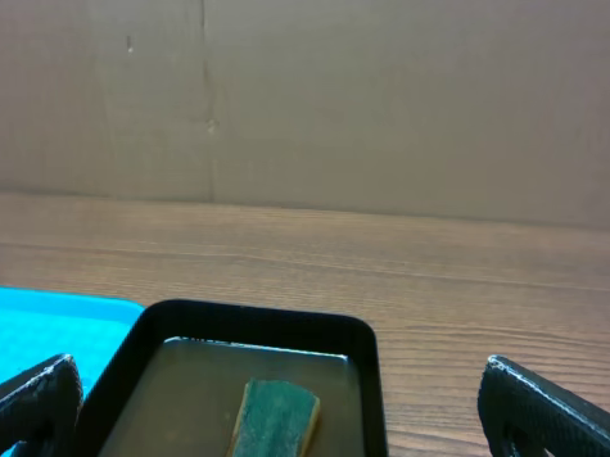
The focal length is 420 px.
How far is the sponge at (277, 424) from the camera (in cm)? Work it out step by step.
Real size ≈ 4.7 cm
Endpoints: (239, 414), (311, 433)
Size in pixels = √((311 - 239)² + (433 - 414)²) = 74 px
Distance from the camera = focal length × real size / size in pixels = 420 × 4.7 / 74 = 26.7 cm
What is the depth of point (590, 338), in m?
0.38
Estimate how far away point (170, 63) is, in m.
0.56
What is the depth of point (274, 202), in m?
0.64
